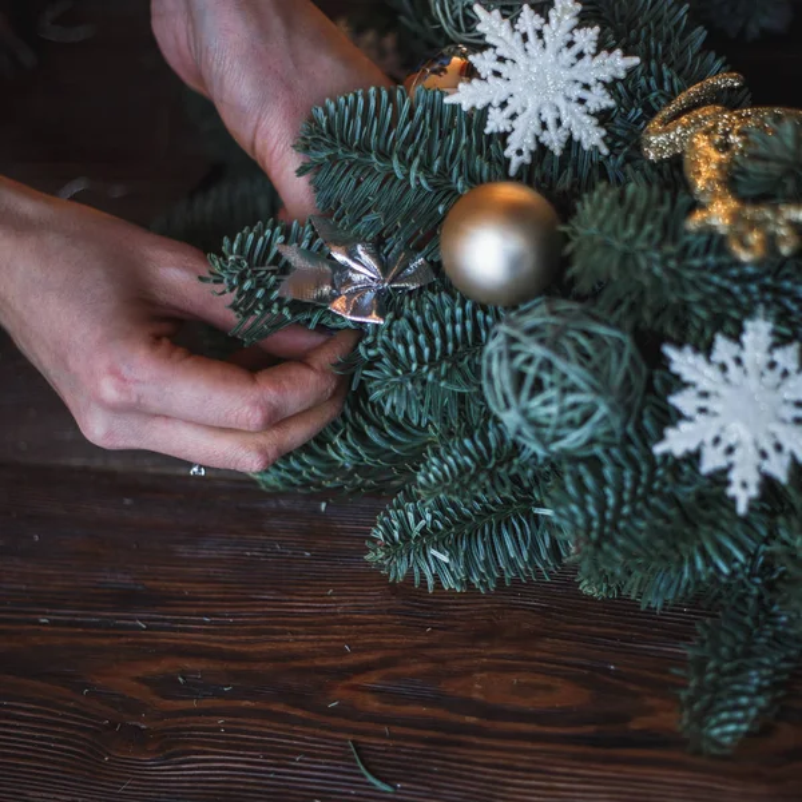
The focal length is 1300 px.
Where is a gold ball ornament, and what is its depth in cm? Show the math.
Pixel: (501, 243)
Edge pixels: (481, 302), (521, 185)
Apparent size = sqrt((521 - 481)**2 + (302 - 185)**2) = 124 px
Actual size ~ 3.6 cm
Distance = focal length * actual size / apparent size = 1300 * 3.6 / 124 = 37.7 cm
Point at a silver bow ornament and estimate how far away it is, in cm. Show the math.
Pixel: (350, 274)
Edge pixels: (278, 251), (433, 280)
Apparent size = sqrt((433 - 278)**2 + (280 - 251)**2) = 158 px
Actual size ~ 5.1 cm
Distance = focal length * actual size / apparent size = 1300 * 5.1 / 158 = 42.0 cm
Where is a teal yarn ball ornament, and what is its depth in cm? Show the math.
Pixel: (562, 378)
Edge pixels: (493, 333), (627, 424)
Apparent size = sqrt((627 - 493)**2 + (424 - 333)**2) = 162 px
Actual size ~ 4.4 cm
Distance = focal length * actual size / apparent size = 1300 * 4.4 / 162 = 35.3 cm
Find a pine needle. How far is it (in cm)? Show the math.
Pixel: (368, 773)
Edge pixels: (348, 742), (388, 793)
Apparent size = sqrt((388 - 348)**2 + (793 - 742)**2) = 65 px
Actual size ~ 2.0 cm
Distance = focal length * actual size / apparent size = 1300 * 2.0 / 65 = 40.0 cm
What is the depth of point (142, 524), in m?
0.490
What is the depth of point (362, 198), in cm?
43.4
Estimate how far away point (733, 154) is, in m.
0.378
